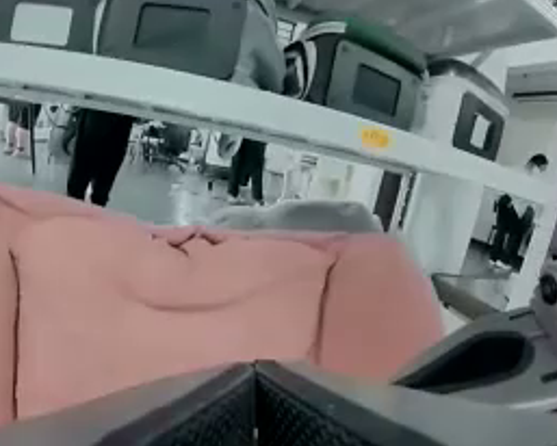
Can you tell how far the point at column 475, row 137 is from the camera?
Approx. 0.733 metres.
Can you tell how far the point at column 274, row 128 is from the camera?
Approx. 0.446 metres.
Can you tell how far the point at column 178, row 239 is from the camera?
Approx. 0.379 metres.
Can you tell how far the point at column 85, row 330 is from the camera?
Approx. 0.292 metres.
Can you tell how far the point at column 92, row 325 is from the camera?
Approx. 0.295 metres.
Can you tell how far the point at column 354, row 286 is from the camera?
Approx. 0.431 metres.
